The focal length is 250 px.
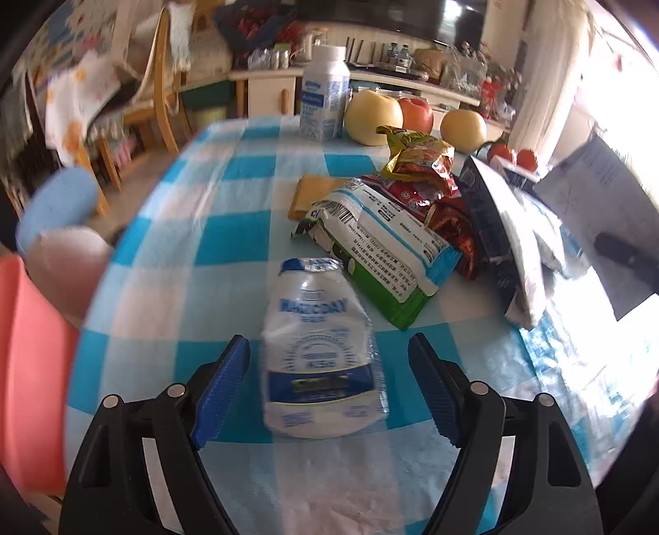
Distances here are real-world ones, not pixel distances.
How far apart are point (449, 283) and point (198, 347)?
171 mm

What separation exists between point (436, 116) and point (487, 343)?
1530mm

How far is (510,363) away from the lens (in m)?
0.132

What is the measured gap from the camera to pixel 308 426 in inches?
3.38

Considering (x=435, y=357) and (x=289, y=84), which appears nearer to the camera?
(x=435, y=357)

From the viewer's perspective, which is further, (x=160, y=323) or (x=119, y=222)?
(x=119, y=222)

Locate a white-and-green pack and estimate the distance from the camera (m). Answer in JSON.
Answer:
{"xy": [383, 243], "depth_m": 0.157}

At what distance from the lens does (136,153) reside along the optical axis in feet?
3.874

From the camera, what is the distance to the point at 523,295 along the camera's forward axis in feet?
0.425

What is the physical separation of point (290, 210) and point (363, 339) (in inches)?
5.20

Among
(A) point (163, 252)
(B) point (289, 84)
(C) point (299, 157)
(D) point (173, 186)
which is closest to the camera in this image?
(A) point (163, 252)

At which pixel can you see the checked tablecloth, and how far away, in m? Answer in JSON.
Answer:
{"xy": [231, 231], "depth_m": 0.185}

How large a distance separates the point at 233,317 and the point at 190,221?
10.6cm

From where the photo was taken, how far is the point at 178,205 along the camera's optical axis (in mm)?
202

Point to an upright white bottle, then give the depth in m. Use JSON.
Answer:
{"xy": [325, 95], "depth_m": 0.255}

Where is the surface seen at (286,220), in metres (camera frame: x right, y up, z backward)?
(-0.035, 0.041, -0.197)

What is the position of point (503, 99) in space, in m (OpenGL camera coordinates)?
(1.190, 1.193, -1.130)

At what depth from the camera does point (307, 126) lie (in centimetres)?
30.0

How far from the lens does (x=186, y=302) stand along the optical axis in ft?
0.466

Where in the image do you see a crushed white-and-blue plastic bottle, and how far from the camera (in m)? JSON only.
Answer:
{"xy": [319, 354], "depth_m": 0.099}

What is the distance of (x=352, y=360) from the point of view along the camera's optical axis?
0.324 feet
